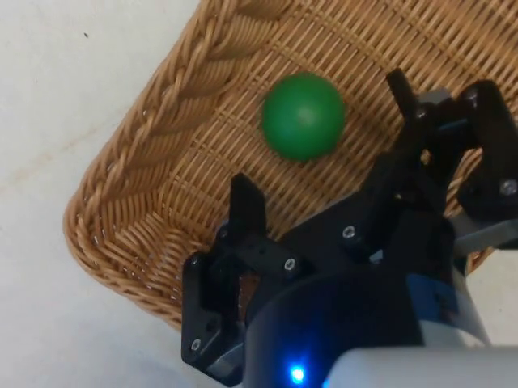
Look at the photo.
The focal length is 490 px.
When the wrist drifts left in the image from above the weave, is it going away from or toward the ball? Away from
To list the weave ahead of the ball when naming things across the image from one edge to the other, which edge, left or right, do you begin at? Left
